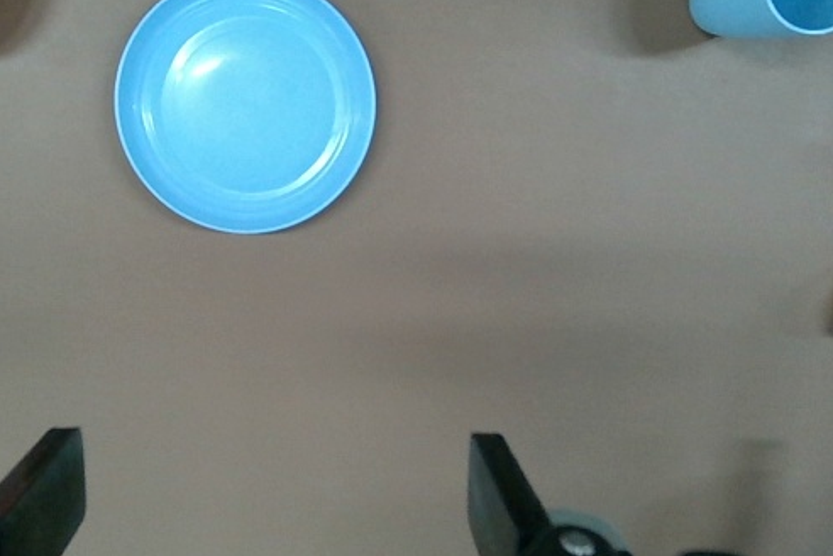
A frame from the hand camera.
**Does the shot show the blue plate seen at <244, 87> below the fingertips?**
no

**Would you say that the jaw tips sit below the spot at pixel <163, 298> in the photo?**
yes

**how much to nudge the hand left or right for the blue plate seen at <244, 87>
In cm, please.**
left 5.0 centimeters

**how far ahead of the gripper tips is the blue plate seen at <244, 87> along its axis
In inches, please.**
14.5 inches

